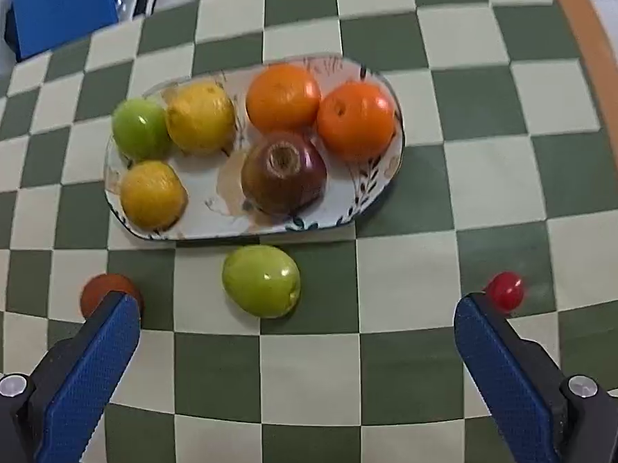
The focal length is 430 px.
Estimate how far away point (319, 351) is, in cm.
31.8
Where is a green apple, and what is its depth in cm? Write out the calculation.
Pixel: (261, 281)
Edge pixels: (222, 281), (299, 281)
Apparent size = 299 − 222 = 77 px
True size ≈ 5.8 cm
Distance = focal length × true size / apparent size = 430 × 5.8 / 77 = 32.4 cm
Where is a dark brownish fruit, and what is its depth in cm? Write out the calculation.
Pixel: (284, 168)
Edge pixels: (254, 204), (313, 145)
Apparent size = √((313 − 254)² + (204 − 145)²) = 83 px
True size ≈ 6.1 cm
Distance = focal length × true size / apparent size = 430 × 6.1 / 83 = 31.6 cm
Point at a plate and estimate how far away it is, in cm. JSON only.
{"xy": [219, 212], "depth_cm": 36.7}
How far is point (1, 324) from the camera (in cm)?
39.7
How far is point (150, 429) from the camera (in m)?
0.323
